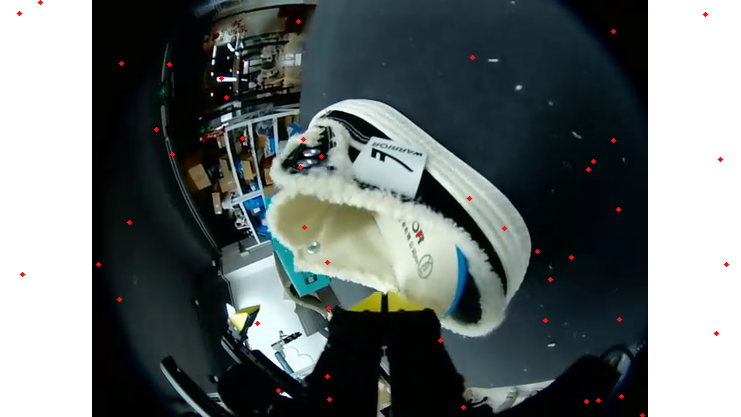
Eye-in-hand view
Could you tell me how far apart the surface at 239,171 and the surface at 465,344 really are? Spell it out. Two hundred ninety-three centimetres
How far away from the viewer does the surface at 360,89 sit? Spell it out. Seventeen centimetres
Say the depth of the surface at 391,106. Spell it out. Fourteen centimetres
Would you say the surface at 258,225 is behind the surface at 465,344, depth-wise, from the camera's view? Yes
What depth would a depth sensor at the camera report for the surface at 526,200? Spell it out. Eight centimetres
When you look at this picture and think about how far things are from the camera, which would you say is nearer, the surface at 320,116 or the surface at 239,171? The surface at 320,116
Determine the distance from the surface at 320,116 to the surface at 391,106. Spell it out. Seven centimetres
